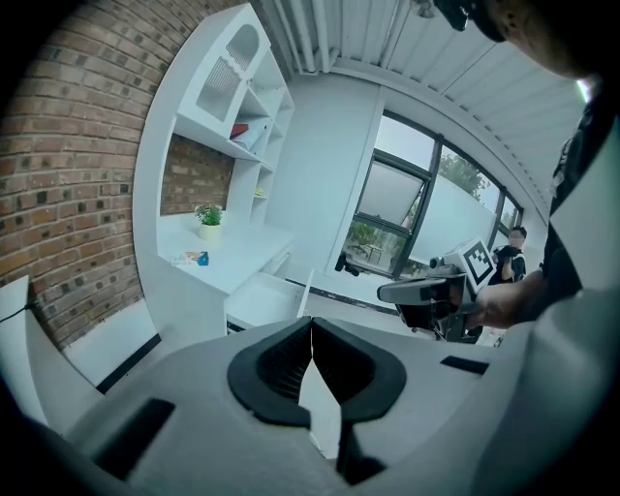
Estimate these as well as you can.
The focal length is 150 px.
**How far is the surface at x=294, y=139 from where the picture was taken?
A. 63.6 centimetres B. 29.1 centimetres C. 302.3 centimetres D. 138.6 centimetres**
D

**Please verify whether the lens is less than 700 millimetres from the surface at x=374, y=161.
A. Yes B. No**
B

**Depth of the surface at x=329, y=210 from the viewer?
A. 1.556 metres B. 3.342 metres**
A

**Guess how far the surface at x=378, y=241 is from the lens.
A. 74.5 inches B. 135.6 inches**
A

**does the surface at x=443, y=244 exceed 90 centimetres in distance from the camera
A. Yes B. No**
A

